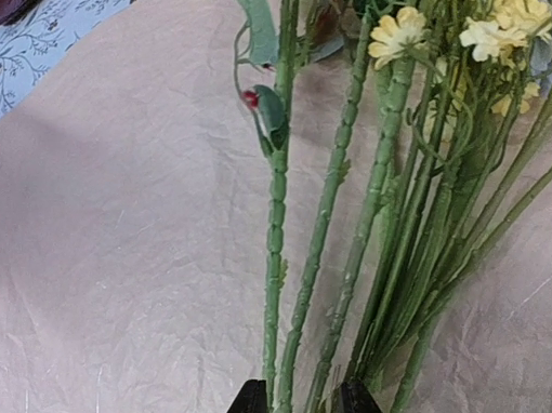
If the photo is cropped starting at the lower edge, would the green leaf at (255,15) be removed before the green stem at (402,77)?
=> no
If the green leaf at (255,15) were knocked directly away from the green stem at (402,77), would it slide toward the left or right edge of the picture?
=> left
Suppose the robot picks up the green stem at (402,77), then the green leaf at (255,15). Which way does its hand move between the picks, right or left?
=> left
